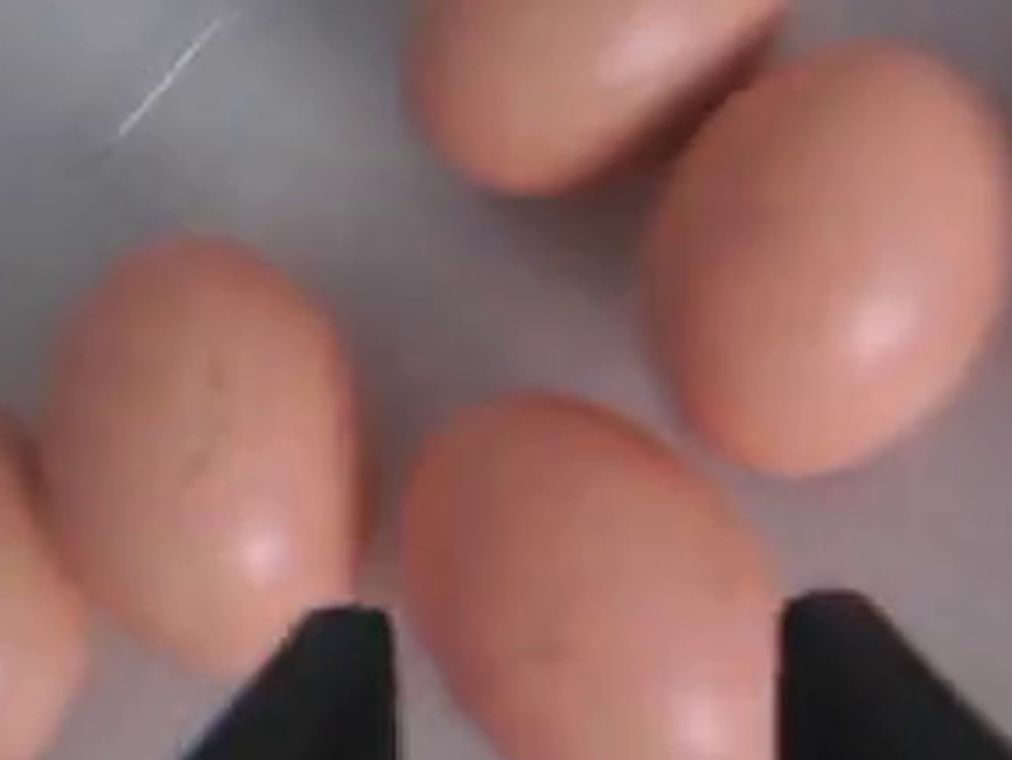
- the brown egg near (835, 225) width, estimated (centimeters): 5.3
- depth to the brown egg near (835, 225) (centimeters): 19.8
